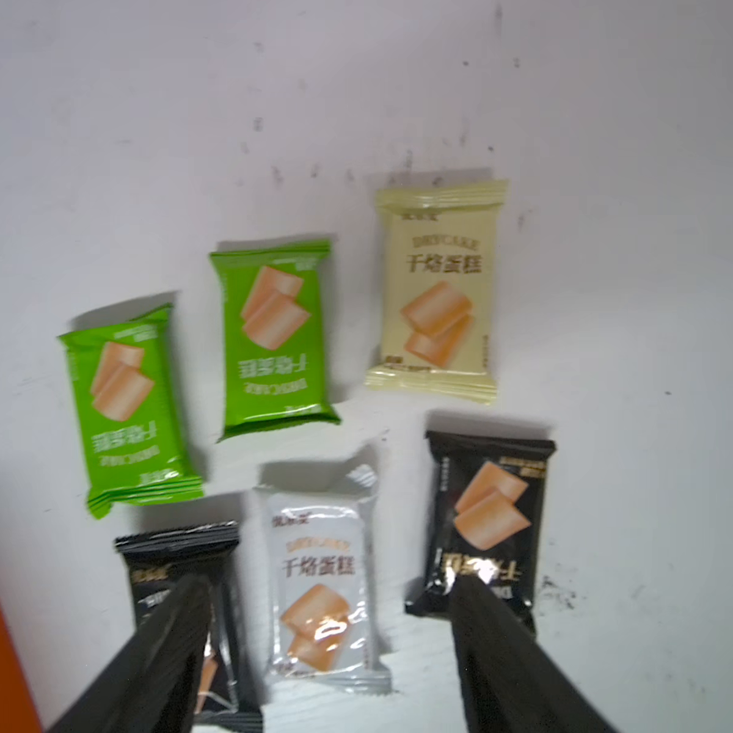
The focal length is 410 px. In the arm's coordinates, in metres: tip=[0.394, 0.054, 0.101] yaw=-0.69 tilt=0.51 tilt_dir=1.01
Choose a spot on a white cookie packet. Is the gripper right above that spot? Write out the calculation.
White cookie packet: pixel (319, 525)
Going straight down, the gripper lands at: (340, 500)
Gap right in the image: about -0.009 m
Gap up in the image: about -0.010 m
Image right, in the arm's axes = (cos(yaw), sin(yaw)) = (cos(-0.69), sin(-0.69)) = (0.771, -0.637)
Image up, in the arm's axes = (-sin(yaw), cos(yaw)) = (0.637, 0.771)
Move = gap right * image right + gap up * image up = -0.009 * (0.771, -0.637) + (-0.010) * (0.637, 0.771) = (-0.013, -0.002) m
New position = tip + move = (0.394, 0.054) + (-0.013, -0.002) = (0.381, 0.052) m
Distance to move = sqrt((-0.013)^2 + (-0.002)^2) = 0.013 m
Lined up (within 0.02 m)? 0.013 < 0.02, so yes
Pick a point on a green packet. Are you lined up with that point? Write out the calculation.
Green packet: pixel (119, 362)
Going straight down, the gripper lands at: (340, 500)
Gap right in the image: about -0.098 m
Gap up in the image: about 0.054 m
Image right, in the arm's axes = (cos(yaw), sin(yaw)) = (cos(-0.69), sin(-0.69)) = (0.771, -0.637)
Image up, in the arm's axes = (-sin(yaw), cos(yaw)) = (0.637, 0.771)
Move = gap right * image right + gap up * image up = -0.098 * (0.771, -0.637) + 0.054 * (0.637, 0.771) = (-0.041, 0.104) m
New position = tip + move = (0.394, 0.054) + (-0.041, 0.104) = (0.353, 0.158) m
Distance to move = sqrt((-0.041)^2 + 0.104^2) = 0.112 m
Lined up (within 0.02 m)? 0.112 >= 0.02, so no
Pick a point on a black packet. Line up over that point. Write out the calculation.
Black packet: pixel (502, 563)
Going straight down, the gripper lands at: (340, 500)
Gap right in the image: about 0.065 m
Gap up in the image: about -0.021 m
Image right, in the arm's axes = (cos(yaw), sin(yaw)) = (cos(-0.69), sin(-0.69)) = (0.771, -0.637)
Image up, in the arm's axes = (-sin(yaw), cos(yaw)) = (0.637, 0.771)
Move = gap right * image right + gap up * image up = 0.065 * (0.771, -0.637) + (-0.021) * (0.637, 0.771) = (0.037, -0.058) m
New position = tip + move = (0.394, 0.054) + (0.037, -0.058) = (0.431, -0.004) m
Distance to move = sqrt(0.037^2 + (-0.058)^2) = 0.069 m
Lined up to begin with (within 0.02 m)? 0.069 >= 0.02, so no
